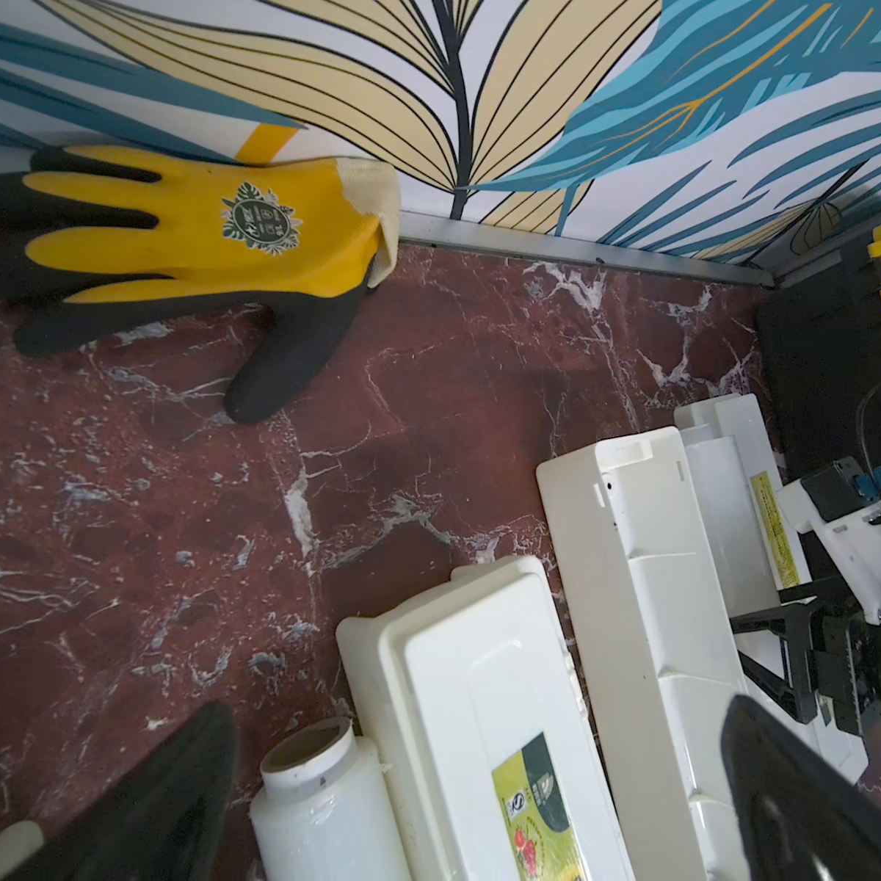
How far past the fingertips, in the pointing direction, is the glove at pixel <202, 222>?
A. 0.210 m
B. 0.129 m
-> A.
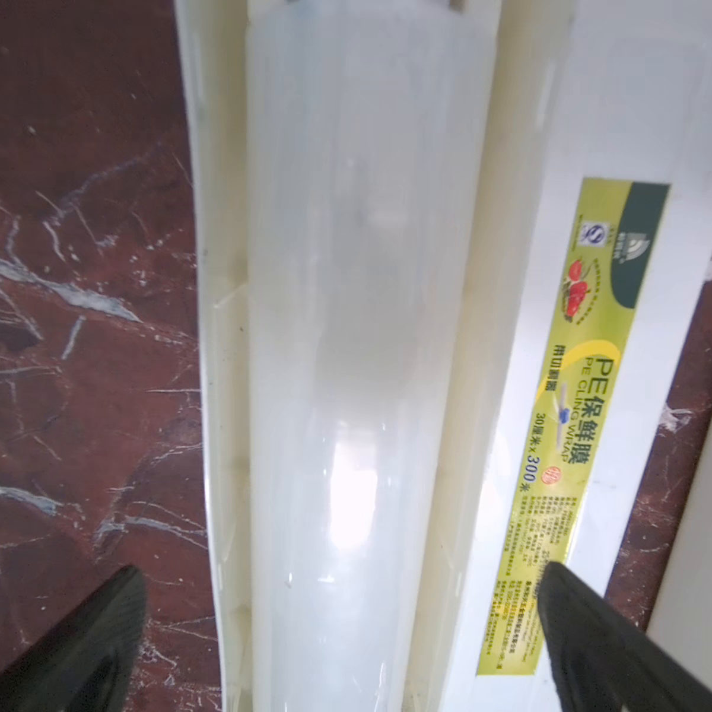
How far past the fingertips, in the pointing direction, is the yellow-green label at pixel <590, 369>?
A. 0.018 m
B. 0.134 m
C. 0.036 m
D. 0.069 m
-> D.
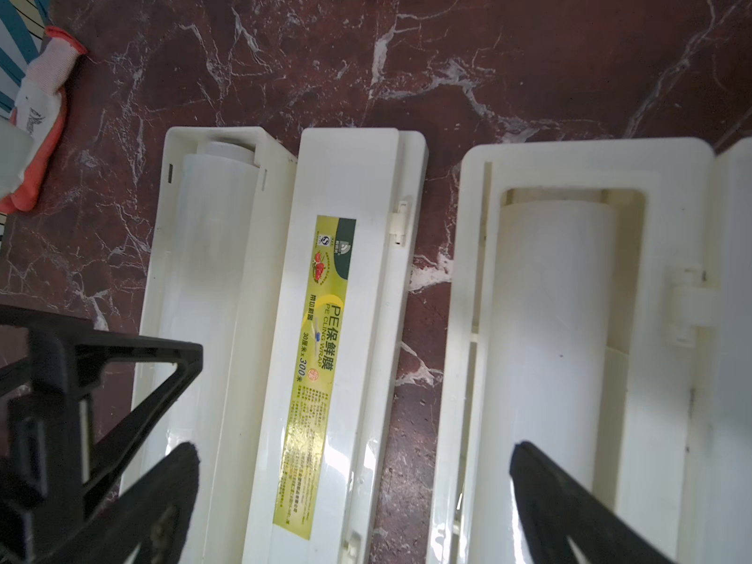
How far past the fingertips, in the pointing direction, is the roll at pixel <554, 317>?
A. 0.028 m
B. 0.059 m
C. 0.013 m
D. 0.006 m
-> B.
